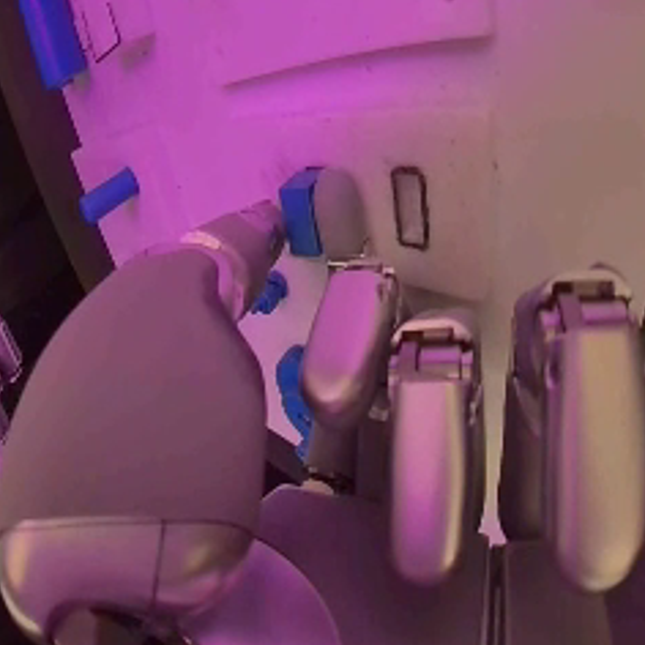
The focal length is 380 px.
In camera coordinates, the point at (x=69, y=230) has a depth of 17 in.
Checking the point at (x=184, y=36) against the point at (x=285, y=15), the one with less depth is the point at (x=285, y=15).
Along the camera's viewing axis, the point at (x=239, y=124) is 6 in out.
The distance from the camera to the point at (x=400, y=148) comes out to 4 in.
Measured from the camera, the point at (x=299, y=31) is 4 in away.
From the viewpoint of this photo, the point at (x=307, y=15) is 4 in away.
